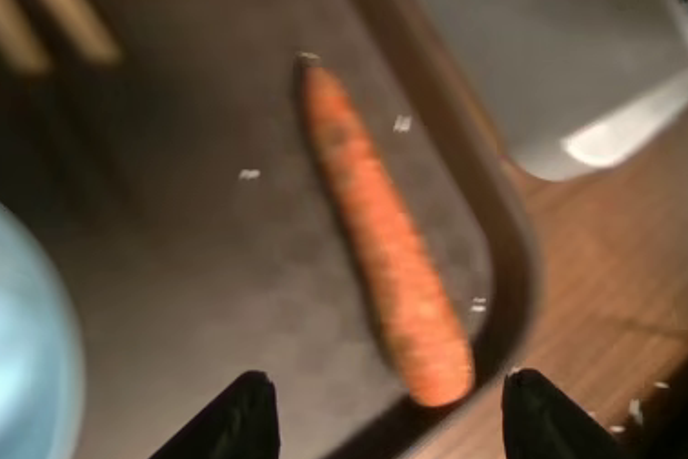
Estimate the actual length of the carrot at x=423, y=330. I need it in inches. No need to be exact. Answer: About 5 inches, I think.
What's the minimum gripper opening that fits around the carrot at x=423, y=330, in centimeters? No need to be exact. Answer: Best guess: 2 centimeters.
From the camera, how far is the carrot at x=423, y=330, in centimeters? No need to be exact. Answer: Roughly 20 centimeters from the viewpoint.
